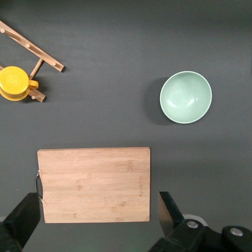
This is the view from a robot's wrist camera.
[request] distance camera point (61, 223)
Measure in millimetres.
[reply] 638
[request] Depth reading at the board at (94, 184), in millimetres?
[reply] 607
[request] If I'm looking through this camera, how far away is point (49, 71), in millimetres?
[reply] 558
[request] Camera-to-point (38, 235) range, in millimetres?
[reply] 641
